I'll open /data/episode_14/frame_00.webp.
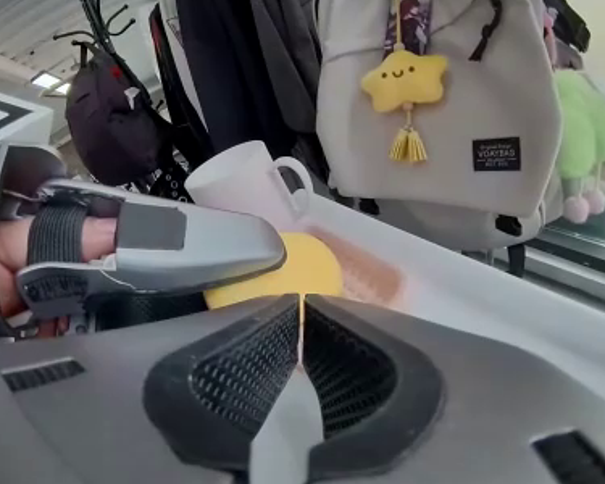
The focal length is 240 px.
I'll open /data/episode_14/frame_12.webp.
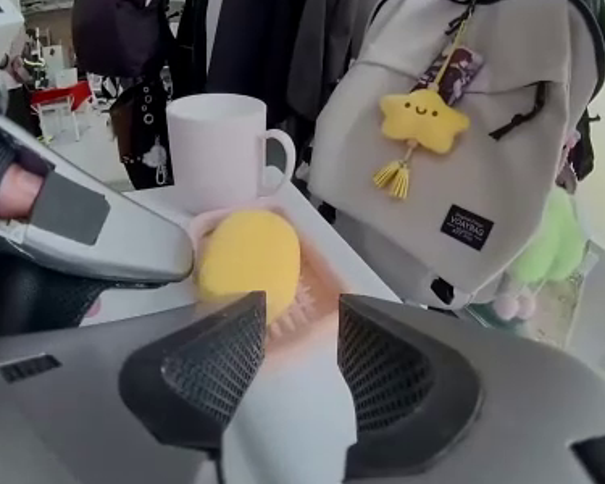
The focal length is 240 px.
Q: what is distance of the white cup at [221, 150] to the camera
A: About 0.161 m
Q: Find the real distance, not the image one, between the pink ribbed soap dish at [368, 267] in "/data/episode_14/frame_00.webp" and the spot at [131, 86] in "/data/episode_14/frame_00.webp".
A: About 0.830 m
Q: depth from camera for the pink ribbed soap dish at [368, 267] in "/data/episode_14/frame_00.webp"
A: About 0.166 m
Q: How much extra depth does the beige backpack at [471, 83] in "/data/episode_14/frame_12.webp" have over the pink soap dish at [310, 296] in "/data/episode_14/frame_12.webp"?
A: About 0.037 m
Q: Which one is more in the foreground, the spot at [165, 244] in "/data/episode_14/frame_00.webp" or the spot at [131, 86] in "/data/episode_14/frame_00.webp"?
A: The spot at [165, 244] in "/data/episode_14/frame_00.webp"
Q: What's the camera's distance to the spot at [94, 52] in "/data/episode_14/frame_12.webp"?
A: About 0.417 m
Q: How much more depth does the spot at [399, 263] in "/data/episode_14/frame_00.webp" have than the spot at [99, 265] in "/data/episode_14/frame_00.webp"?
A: About 0.082 m
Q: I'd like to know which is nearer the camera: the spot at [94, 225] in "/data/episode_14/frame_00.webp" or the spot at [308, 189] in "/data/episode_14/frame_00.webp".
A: The spot at [94, 225] in "/data/episode_14/frame_00.webp"
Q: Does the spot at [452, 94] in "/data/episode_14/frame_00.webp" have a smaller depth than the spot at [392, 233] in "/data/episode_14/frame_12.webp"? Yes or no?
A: Yes
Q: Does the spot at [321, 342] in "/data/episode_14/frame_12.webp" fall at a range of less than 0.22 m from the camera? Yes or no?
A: Yes
